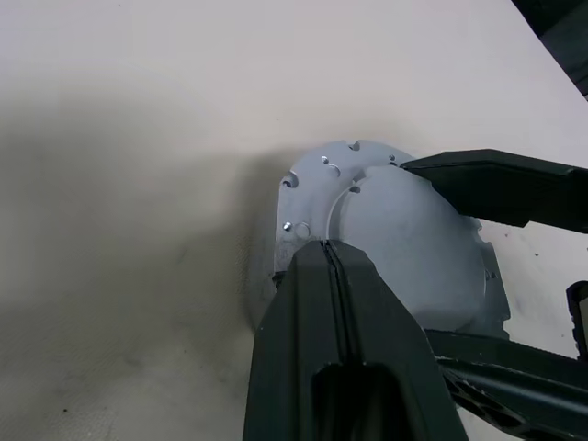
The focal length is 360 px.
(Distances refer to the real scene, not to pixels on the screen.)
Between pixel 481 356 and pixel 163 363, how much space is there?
3.19 inches

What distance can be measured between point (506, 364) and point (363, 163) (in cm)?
7.3

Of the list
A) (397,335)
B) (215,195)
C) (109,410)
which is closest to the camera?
(397,335)

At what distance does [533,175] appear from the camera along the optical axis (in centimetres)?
11.5

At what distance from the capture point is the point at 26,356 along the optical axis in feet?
0.284

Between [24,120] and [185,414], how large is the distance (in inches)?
3.86

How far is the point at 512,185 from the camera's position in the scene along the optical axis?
0.120 meters

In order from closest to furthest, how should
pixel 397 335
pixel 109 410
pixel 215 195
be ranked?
pixel 397 335 < pixel 109 410 < pixel 215 195

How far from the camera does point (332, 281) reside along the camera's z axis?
2.88 inches

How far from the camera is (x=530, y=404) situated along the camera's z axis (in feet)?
0.263

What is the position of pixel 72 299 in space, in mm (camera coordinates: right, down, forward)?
(-58, 20, 95)

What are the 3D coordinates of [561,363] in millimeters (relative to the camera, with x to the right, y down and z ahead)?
(64, 34, 86)

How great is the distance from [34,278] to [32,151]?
39 mm

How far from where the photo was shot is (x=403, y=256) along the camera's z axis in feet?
0.359

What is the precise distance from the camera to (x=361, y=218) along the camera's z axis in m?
0.110

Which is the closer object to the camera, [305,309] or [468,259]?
[305,309]

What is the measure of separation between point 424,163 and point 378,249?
0.042 m

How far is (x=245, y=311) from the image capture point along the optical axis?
0.117 metres

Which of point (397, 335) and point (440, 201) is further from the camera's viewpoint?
point (440, 201)

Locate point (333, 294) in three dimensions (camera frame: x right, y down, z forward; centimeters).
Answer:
(0.8, 1.4, 7.0)

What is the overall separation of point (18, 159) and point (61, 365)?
0.060 m

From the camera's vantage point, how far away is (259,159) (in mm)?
143
